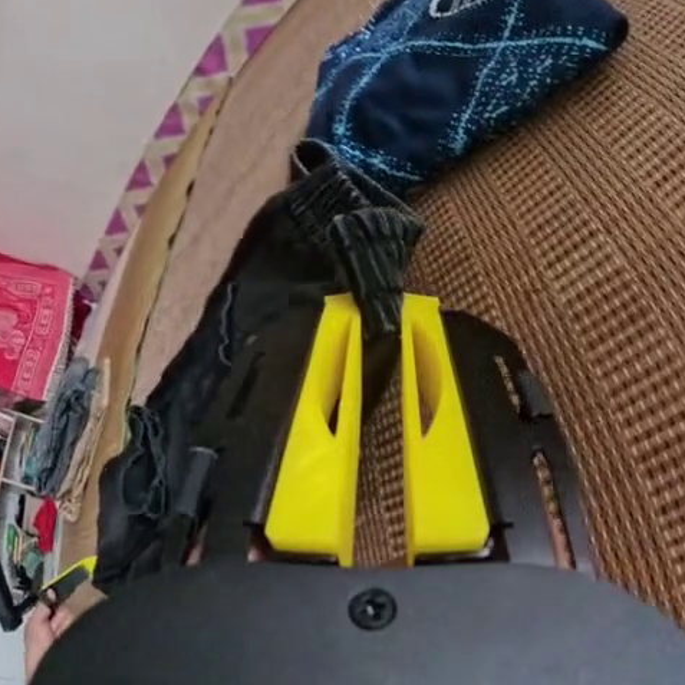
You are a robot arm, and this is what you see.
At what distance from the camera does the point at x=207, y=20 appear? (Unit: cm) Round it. The camera is 189 cm from the point at x=207, y=20.
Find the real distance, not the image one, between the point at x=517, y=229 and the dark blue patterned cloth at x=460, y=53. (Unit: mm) approx 203 mm
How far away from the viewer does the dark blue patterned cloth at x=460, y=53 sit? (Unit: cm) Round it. 33 cm from the camera.
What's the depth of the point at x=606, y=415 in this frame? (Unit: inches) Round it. Estimated at 8 in.
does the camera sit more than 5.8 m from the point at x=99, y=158 No.
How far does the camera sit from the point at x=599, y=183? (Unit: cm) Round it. The point at x=599, y=183 sits about 24 cm away.
